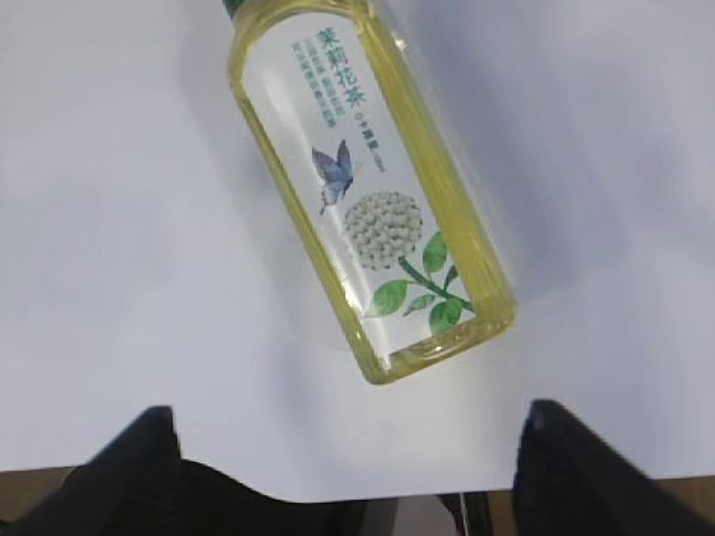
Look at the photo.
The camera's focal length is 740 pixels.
What's the depth to the bottle near <358, 161>?
A. 0.25 metres B. 0.16 metres
A
Estimate the camera's range to the spot at <211, 224>.
A. 0.61 metres B. 0.32 metres
B
Looking at this photo, what's the depth of the spot at <279, 314>?
A. 1.04 metres B. 0.70 metres C. 0.47 metres D. 0.32 metres
D
